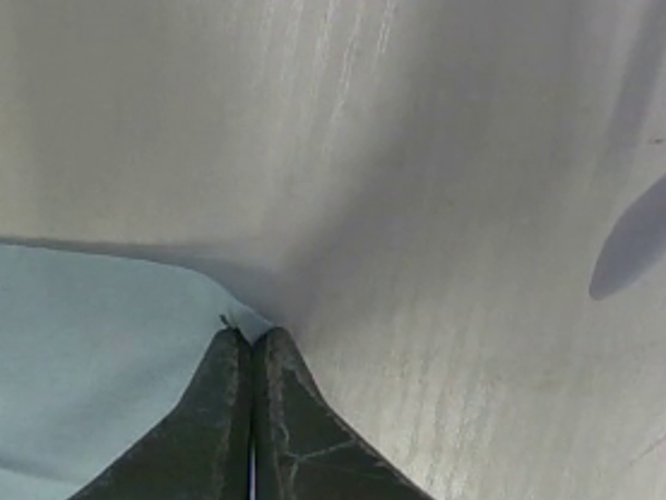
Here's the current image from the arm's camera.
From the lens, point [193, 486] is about 3.3 inches away.
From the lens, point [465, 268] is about 5.5 inches away.
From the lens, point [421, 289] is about 5.6 inches away.
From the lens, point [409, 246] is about 5.4 inches away.
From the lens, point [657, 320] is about 5.5 inches away.
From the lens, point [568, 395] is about 5.9 inches away.
